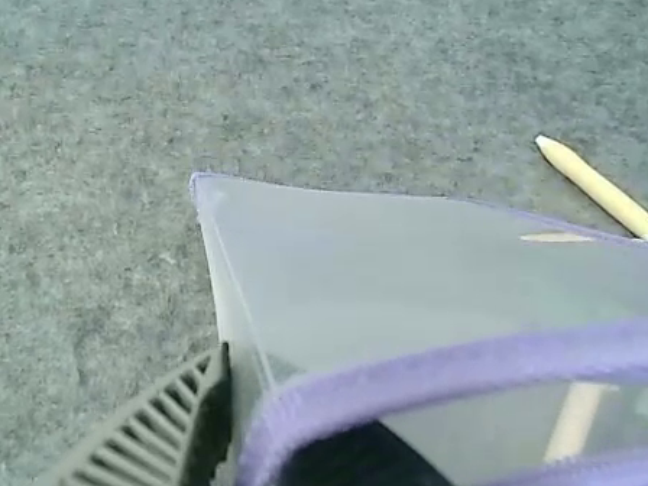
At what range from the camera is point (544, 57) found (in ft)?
1.227

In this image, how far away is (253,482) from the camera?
0.101 metres

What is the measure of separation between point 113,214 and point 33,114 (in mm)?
71

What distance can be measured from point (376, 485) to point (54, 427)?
19.0cm

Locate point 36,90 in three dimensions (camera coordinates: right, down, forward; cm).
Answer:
(-14.3, -7.6, 32.0)

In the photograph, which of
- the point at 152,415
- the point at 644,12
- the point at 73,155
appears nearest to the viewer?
the point at 152,415

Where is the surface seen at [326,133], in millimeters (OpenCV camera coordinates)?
(1, -55, 329)

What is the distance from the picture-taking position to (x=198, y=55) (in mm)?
344

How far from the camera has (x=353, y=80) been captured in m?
0.348

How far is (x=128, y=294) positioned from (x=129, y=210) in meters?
0.042

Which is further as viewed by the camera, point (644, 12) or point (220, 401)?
point (644, 12)

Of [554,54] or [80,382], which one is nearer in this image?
[80,382]

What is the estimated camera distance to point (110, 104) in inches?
12.64

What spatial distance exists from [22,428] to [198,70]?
19.5 cm

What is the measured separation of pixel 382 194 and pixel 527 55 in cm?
12.9

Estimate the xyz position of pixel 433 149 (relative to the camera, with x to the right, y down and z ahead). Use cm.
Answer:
(5.4, -4.7, 33.2)

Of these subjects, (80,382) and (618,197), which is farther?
(618,197)

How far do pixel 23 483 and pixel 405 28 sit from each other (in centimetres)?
29.5

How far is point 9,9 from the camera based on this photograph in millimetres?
343

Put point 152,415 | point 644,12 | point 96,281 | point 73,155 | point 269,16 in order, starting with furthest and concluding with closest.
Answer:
point 644,12 > point 269,16 > point 73,155 > point 96,281 > point 152,415

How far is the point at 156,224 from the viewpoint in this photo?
29.1 cm

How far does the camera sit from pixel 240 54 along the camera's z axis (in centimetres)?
34.8

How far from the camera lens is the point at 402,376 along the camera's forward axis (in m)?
0.104
